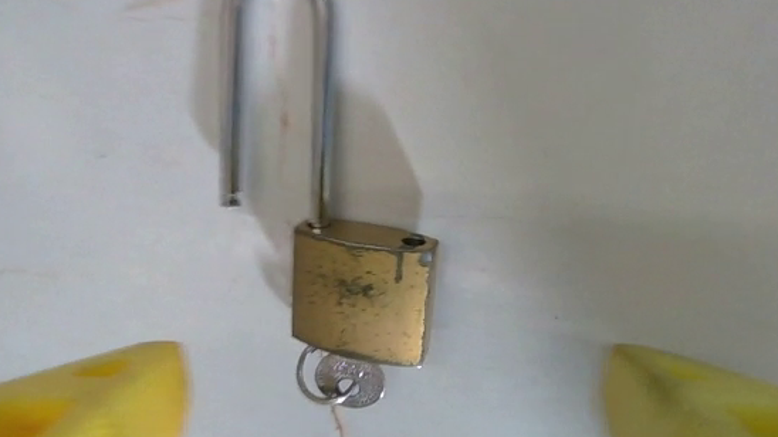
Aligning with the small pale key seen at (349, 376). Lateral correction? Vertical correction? 0.010 m left and 0.030 m down should do it.
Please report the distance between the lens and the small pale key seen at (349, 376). The depth is 0.131 m.
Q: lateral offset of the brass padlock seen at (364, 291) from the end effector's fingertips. Maybe 0.006 m left.
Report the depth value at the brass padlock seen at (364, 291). 0.111 m from the camera.
